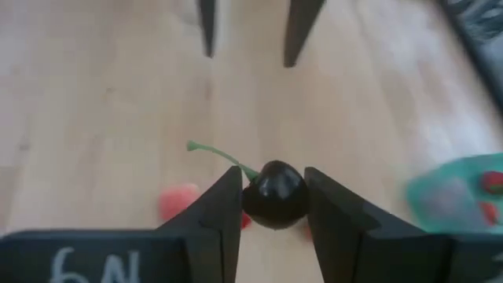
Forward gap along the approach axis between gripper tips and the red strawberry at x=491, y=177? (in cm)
19.0 cm

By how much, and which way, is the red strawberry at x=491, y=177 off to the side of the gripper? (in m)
0.295 m to the right

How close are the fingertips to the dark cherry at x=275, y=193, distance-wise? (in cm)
1.6 cm

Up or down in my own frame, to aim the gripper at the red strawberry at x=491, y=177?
down

